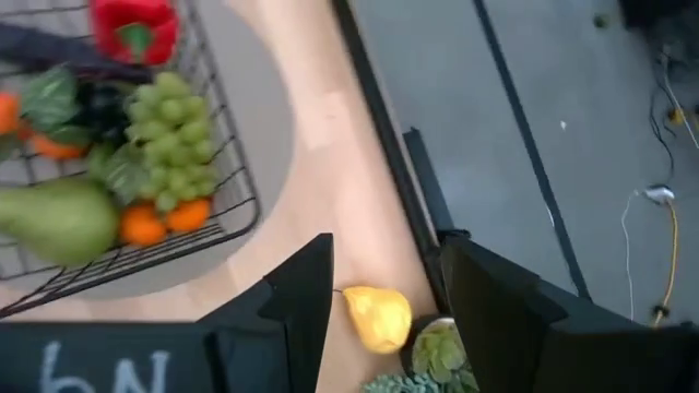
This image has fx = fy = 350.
**Which side edge of the image does the pear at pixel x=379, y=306 fail to be nearer to than the eggplant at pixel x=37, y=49, right or left?**
left

**To move the basket at pixel x=20, y=169 toward the middle of the image, do I slide it left or right?**
right

**Which side edge of the image is the pear not nearer to than the eggplant, right or left?**
left

**To crop the pear out of the photo while keeping the eggplant, which edge should you trim from: top or bottom?**
bottom

